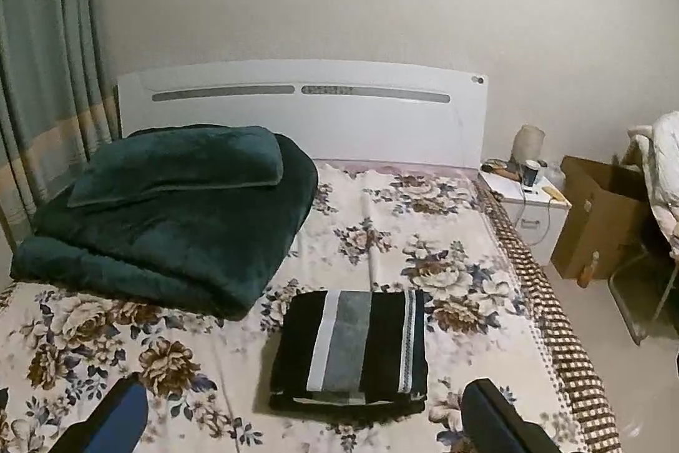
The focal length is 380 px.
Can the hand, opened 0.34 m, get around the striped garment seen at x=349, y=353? Yes
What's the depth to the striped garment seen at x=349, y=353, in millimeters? 662 mm
